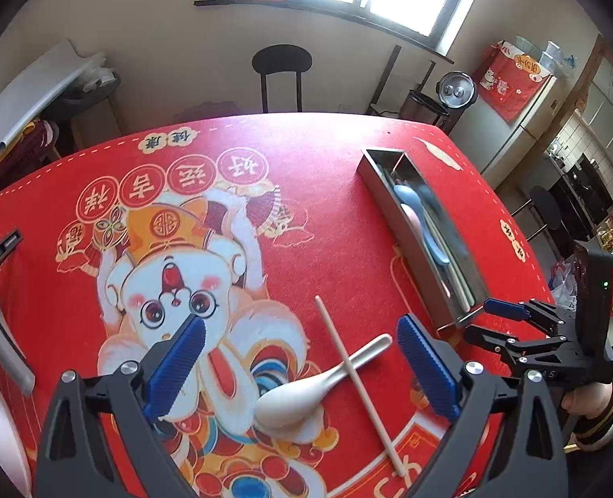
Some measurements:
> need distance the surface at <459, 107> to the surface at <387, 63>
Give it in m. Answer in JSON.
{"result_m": 0.497}
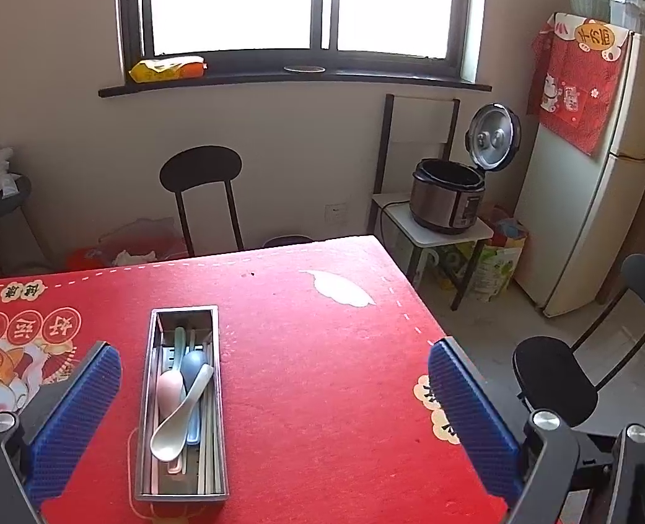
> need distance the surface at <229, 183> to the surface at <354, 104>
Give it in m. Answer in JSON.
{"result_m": 0.590}
